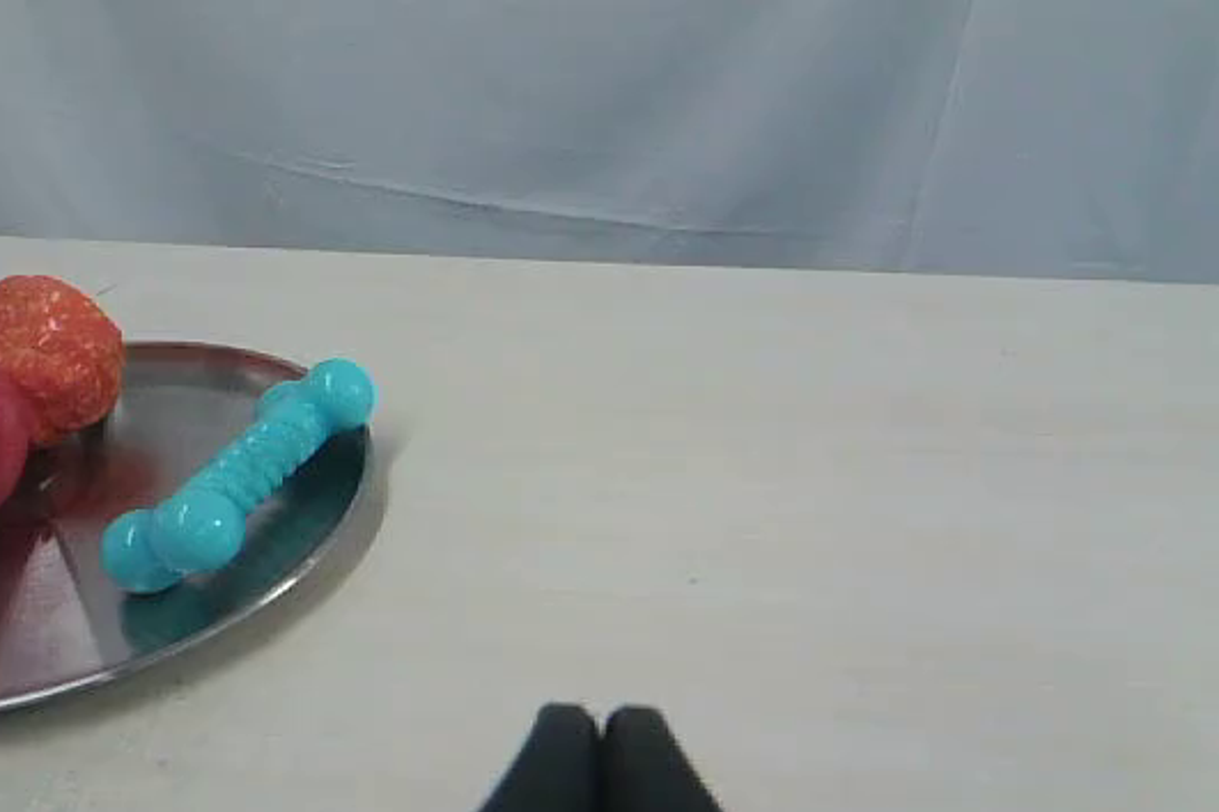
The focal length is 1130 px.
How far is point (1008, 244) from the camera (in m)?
1.03
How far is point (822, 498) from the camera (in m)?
0.47
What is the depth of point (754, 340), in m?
0.59
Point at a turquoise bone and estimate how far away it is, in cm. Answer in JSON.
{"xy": [237, 471], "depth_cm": 44.0}
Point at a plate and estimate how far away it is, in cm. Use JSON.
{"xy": [3, 609], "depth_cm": 41.9}
